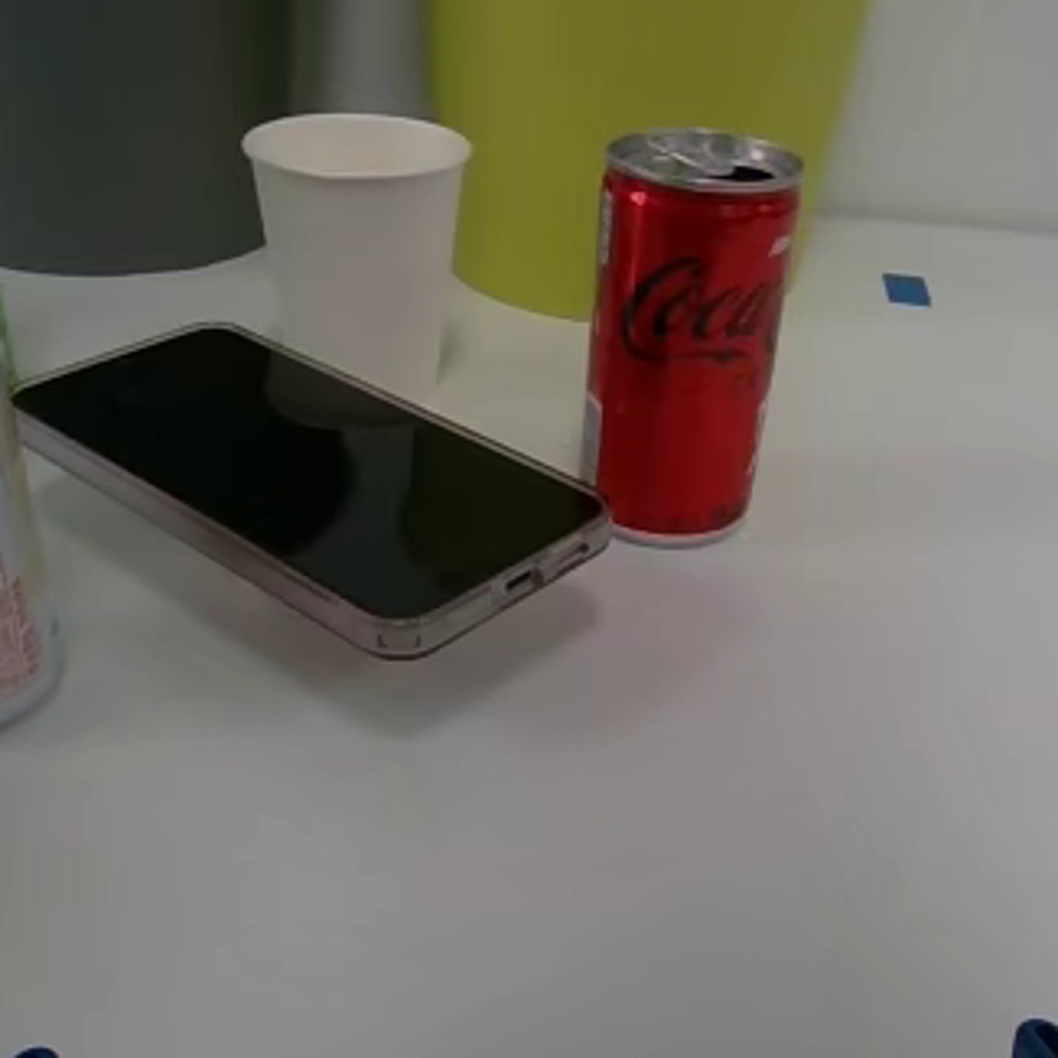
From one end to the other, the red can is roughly 0.11 m.
